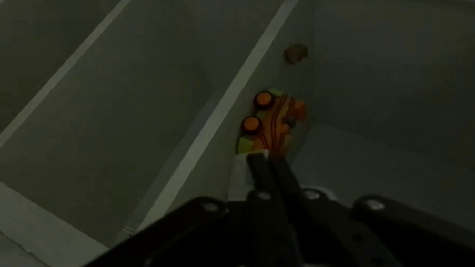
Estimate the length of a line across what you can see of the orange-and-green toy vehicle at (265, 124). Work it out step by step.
Physical size ≈ 6.9 cm
Opposite edges: (248, 116), (292, 137)
Size in pixels = √((292 - 248)² + (137 - 116)²) = 49 px
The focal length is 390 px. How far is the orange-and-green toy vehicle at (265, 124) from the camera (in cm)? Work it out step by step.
Distance from the camera = focal length × physical size / size in pixels = 390 × 6.9 / 49 = 54.9 cm
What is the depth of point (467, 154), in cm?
74.0
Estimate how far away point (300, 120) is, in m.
0.582
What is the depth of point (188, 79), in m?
0.921
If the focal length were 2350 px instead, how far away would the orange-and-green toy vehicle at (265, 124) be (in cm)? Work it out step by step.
Distance from the camera = focal length × physical size / size in pixels = 2350 × 6.9 / 49 = 330.9 cm
